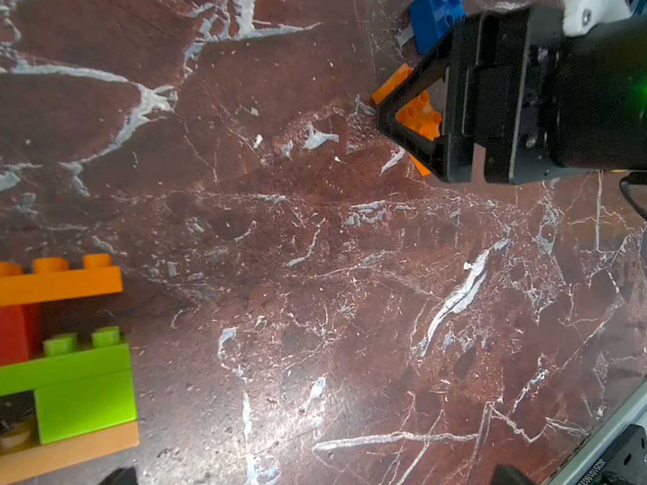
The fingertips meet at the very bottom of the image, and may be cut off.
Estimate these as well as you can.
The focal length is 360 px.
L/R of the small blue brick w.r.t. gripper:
Right.
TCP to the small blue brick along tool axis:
23.8 cm.
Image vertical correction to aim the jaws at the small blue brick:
Up.
